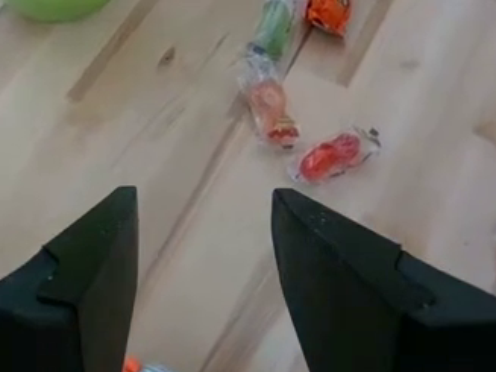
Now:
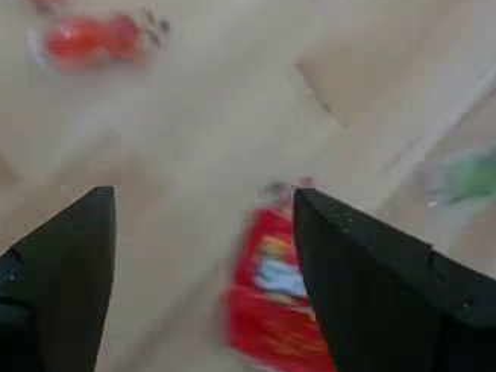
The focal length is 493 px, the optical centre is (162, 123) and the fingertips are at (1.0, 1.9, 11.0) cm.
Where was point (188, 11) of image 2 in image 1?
[379, 118]
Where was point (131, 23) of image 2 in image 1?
[353, 137]
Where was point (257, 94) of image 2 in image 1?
[458, 159]
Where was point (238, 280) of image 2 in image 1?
out of view
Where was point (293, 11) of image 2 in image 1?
[452, 95]
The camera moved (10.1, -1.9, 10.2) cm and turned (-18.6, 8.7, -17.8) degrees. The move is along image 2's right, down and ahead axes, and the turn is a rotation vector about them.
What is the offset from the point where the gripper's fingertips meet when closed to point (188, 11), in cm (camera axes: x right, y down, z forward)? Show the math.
In image 1: (379, 118)
Lens distortion: small
With the camera's turn undone = (379, 118) rotated by (18.6, -8.7, 17.8) degrees = (317, 15)
Disparity in x = 317 - 188 = 129 px
Pixels from centre = 317 - 162 = 155 px
Depth = (focal length * move right - pixels from centre * move ahead) / disparity = (493 * 10.1 - 155 * 10.2) / 129 = (4979.3 - 1581) / 129 = 3398.3 / 129 = 26.3 cm
Right of the camera = (x - centre x) * depth / focal length = (188 - 162) * 26.3 / 493 = 1.4 cm
Down from the camera = (y - centre y) * depth / focal length = (11 - 123) * 26.3 / 493 = -6.0 cm
Offset = (right, down, depth) - fingertips = (1.4, -6.0, 26.3) - (1.0, 1.9, 11.0) = (0.4, -7.9, 15.3) cm
Between the fingers? no
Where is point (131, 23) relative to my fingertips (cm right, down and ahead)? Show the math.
In image 1: (353, 137)
Lens distortion: small
With the camera's turn undone = (353, 137) rotated by (18.6, -8.7, 17.8) degrees = (287, 25)
Disparity in x = 287 - 131 = 156 px
Pixels from centre = 287 - 162 = 125 px
Depth = (focal length * move right - pixels from centre * move ahead) / disparity = (493 * 10.1 - 125 * 10.2) / 156 = (4979.3 - 1275) / 156 = 3704.3 / 156 = 23.7 cm
Right of the camera = (x - centre x) * depth / focal length = (131 - 162) * 23.7 / 493 = -1.5 cm
Down from the camera = (y - centre y) * depth / focal length = (23 - 123) * 23.7 / 493 = -4.8 cm
Offset = (right, down, depth) - fingertips = (-1.5, -4.8, 23.7) - (1.0, 1.9, 11.0) = (-2.5, -6.7, 12.7) cm
Between the fingers? no
